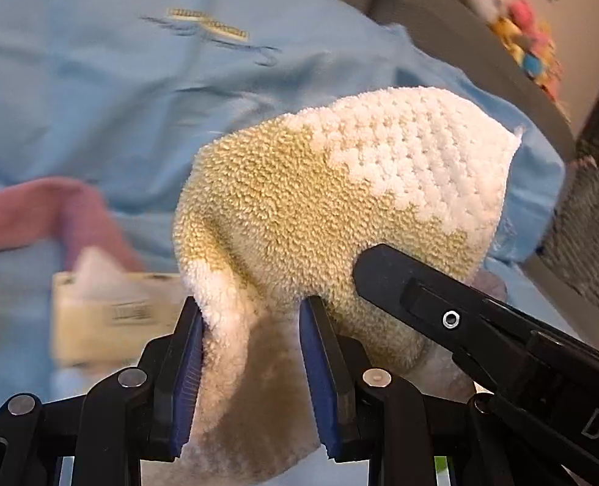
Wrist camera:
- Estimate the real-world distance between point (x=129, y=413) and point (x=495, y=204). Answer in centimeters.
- 11.8 cm.
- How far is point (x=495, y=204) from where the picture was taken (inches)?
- 4.4 in.
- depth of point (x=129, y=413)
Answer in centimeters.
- 6.6 cm.
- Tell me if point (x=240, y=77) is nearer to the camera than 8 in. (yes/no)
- No.
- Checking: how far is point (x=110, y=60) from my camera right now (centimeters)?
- 32.2 cm.
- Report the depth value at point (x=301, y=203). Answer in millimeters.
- 109 mm.
